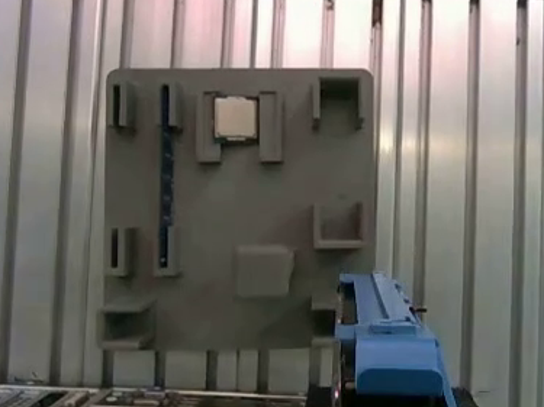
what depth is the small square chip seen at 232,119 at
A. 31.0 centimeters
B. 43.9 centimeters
B
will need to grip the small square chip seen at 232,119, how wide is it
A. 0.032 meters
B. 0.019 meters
A
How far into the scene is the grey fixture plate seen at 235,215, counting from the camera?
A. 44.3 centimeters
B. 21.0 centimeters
A
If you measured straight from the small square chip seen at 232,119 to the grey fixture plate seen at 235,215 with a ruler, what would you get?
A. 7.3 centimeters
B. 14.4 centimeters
A
